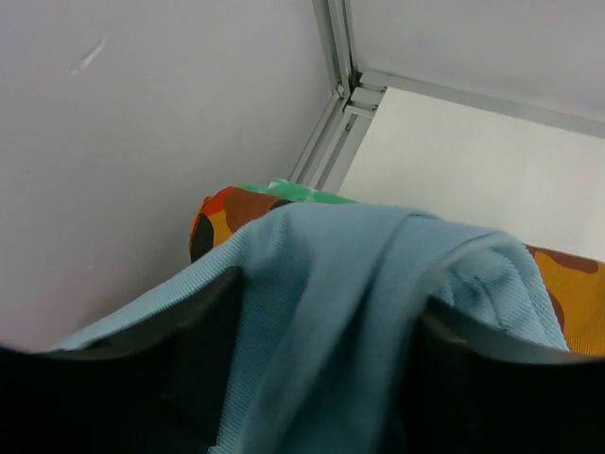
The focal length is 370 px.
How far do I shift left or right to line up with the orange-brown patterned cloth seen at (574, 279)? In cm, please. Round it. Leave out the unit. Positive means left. -13
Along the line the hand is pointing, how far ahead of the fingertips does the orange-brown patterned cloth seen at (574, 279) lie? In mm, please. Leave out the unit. 13
